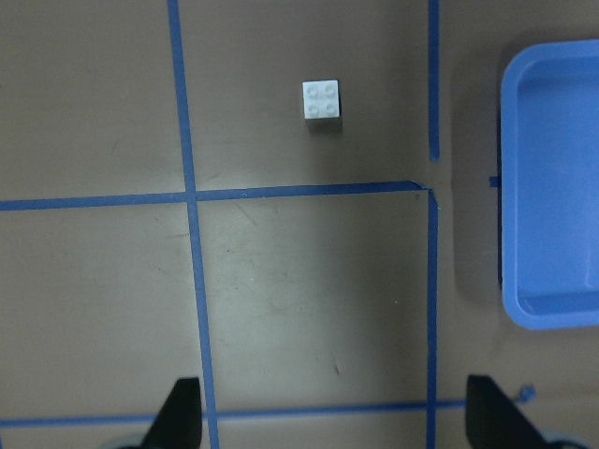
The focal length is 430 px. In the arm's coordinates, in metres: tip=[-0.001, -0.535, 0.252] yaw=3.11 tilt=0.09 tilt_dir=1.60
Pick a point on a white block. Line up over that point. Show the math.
White block: at (321, 94)
Spot straight below the gripper: (313, 233)
Error right in the picture ≈ 0.008 m
Error up in the picture ≈ 0.128 m
Picture right, in the arm's axes = (cos(yaw), sin(yaw)) = (cos(3.11), sin(3.11)) = (-1.000, 0.032)
Picture up, in the arm's axes = (-sin(yaw), cos(yaw)) = (-0.032, -1.000)
Move = error right · picture right + error up · picture up = 0.008 · (-1.000, 0.032) + 0.128 · (-0.032, -1.000) = (-0.012, -0.128) m
Goal = tip + move = (-0.001, -0.535) + (-0.012, -0.128) = (-0.013, -0.663) m
Length of the move = √((-0.012)² + (-0.128)²) = 0.129 m
Lined up before the move (within 0.02 m)? 0.129 ≥ 0.02, so no
